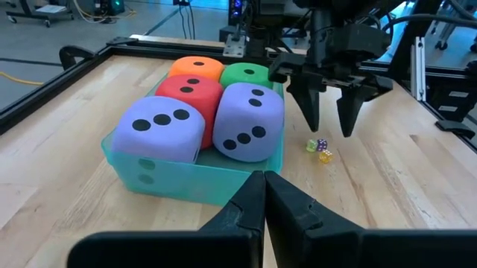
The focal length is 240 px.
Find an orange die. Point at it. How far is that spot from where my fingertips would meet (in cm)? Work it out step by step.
Where the fingertips would meet: pixel (262, 178), depth ≈ 11.0 cm
Orange die: pixel (197, 67), depth ≈ 37.2 cm
Forward = object depth − fingertip depth = 37.2 − 11.0 = 26.2 cm
Right of the fingertips ≈ -7.7 cm
Down from the fingertips ≈ -12.6 cm
Total distance = √(forward² + right² + down²) = √(26.2² + (-7.7)² + (-12.6)²) = 30.1 cm
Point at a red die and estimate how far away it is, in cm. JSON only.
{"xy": [189, 89], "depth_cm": 31.2}
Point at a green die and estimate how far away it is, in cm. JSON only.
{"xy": [246, 74], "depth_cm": 37.1}
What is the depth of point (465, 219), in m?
0.280
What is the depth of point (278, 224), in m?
0.080
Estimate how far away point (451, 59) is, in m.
3.314
